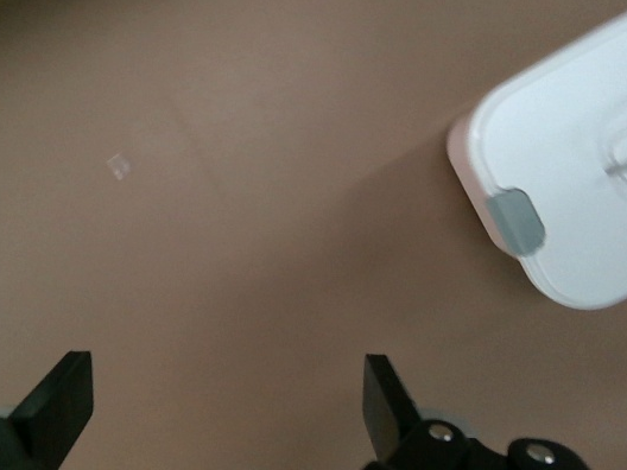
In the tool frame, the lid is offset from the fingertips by 11.0 inches to the right, 3.6 inches up and 10.4 inches forward.
